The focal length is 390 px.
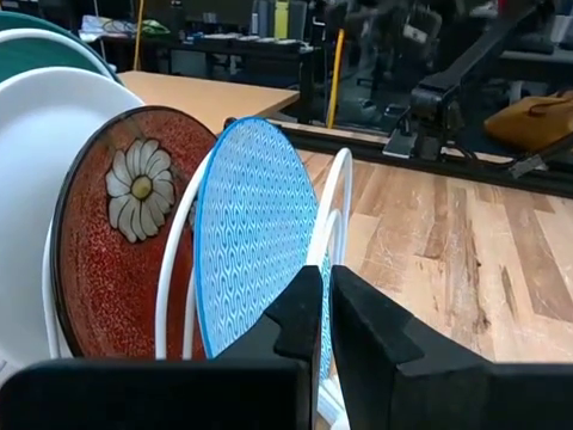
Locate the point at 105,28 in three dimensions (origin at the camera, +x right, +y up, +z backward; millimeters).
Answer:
(-1032, 1067, -2189)

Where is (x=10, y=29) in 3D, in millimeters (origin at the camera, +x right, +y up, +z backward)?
(-176, 118, -243)

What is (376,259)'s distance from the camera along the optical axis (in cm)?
47.3

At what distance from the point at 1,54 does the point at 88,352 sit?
7.36 inches

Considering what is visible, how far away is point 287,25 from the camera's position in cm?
230.8

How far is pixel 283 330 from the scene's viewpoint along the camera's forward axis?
68mm

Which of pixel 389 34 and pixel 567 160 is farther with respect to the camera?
pixel 567 160

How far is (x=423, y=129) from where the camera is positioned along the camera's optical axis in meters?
0.725

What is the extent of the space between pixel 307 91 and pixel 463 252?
173.6 cm

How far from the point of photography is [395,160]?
29.60 inches

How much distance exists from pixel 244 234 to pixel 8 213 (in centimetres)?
14.3

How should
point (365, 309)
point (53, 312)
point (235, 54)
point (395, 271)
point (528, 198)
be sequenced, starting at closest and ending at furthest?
1. point (365, 309)
2. point (53, 312)
3. point (395, 271)
4. point (528, 198)
5. point (235, 54)

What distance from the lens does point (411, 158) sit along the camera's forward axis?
744 millimetres

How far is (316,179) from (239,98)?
64.9 centimetres

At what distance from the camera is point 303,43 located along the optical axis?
6.377 ft

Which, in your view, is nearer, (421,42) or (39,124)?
(39,124)

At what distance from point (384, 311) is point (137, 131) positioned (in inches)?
8.60

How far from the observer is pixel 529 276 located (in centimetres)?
45.9

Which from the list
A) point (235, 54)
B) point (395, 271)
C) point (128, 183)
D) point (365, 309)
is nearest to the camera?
point (365, 309)

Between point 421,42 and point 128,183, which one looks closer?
point 128,183

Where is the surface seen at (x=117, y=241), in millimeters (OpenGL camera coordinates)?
(-103, -16, -233)

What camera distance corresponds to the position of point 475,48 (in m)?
0.701

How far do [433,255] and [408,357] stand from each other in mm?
464
